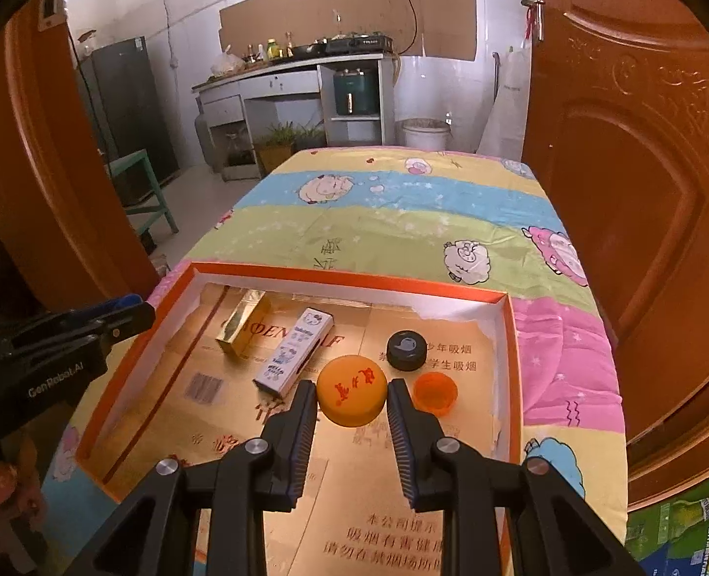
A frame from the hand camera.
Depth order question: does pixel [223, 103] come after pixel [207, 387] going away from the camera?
yes

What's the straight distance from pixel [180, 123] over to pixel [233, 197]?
1285 millimeters

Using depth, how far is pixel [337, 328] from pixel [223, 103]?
1899 millimeters

